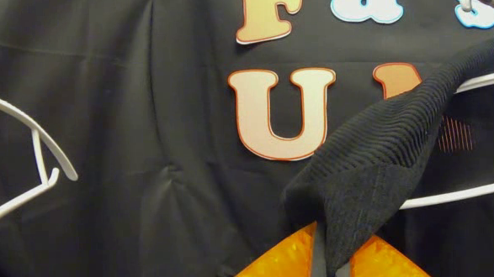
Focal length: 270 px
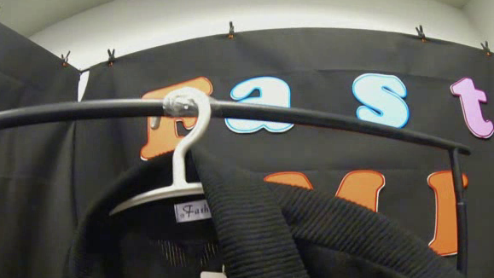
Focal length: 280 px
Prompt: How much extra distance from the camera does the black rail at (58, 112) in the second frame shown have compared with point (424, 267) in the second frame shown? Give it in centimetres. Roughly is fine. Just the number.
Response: 9

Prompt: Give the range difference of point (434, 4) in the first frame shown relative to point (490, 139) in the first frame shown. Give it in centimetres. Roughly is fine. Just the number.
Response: 47

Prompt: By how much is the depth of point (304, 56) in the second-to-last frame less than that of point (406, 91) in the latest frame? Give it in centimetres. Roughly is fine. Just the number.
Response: 16

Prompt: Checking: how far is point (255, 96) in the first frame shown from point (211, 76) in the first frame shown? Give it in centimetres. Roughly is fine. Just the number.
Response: 20

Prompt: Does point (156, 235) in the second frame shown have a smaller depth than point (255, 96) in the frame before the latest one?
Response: yes

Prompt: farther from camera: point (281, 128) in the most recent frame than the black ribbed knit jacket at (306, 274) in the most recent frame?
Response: yes

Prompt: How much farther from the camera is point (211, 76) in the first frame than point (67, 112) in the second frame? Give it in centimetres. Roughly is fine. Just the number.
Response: 69

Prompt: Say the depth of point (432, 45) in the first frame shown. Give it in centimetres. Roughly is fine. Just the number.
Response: 62

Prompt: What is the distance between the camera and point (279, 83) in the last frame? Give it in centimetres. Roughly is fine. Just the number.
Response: 99

